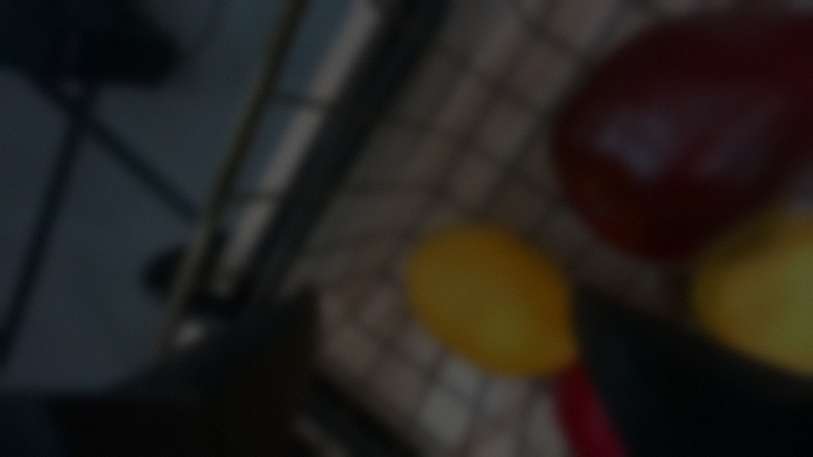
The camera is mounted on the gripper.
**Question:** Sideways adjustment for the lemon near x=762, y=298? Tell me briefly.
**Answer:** For the lemon near x=762, y=298: 11.0 cm right.

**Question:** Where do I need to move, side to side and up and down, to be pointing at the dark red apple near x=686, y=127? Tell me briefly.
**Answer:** About 6.6 cm right and 4.4 cm up.

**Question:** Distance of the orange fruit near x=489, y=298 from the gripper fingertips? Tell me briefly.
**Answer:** About 5.4 cm straight-line.

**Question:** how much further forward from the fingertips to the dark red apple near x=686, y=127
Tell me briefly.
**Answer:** 1.9 cm ahead.

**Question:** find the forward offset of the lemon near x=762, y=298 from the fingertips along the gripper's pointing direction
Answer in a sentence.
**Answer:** That'd be 2.7 cm.

